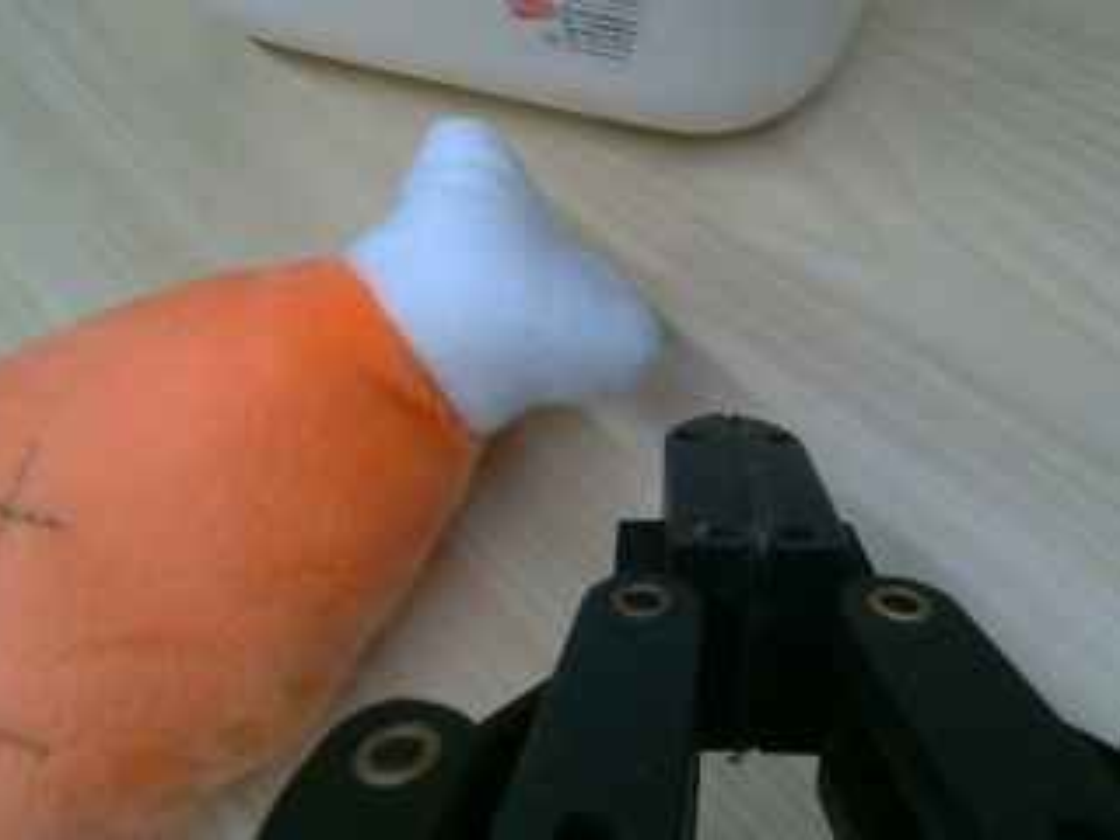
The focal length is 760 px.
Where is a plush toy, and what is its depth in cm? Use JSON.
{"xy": [190, 474], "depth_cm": 10.1}
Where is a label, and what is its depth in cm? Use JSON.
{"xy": [554, 36], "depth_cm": 14.6}
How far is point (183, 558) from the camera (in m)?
0.100
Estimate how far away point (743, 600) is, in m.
0.077
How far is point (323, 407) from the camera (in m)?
0.107
